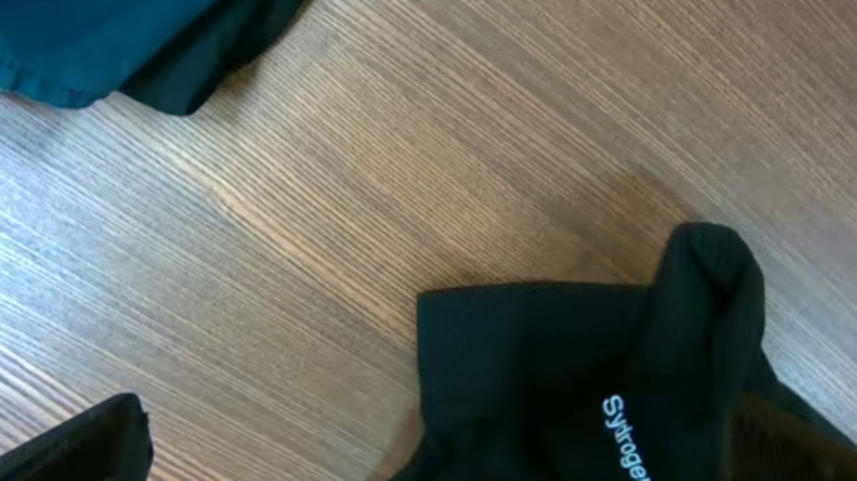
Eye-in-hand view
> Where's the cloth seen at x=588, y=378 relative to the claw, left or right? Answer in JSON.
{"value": "right"}
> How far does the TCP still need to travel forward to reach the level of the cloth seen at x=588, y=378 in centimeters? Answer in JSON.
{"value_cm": 16.7}
